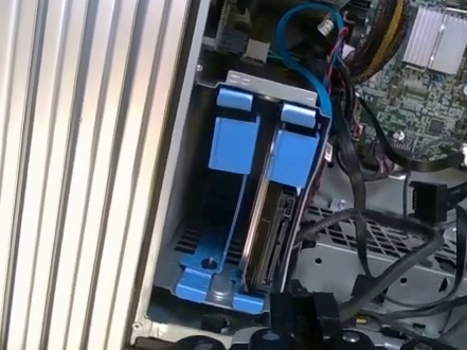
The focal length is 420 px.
So how far away from us is the loose connector in this picture, in inches? A rough figure will do.
6
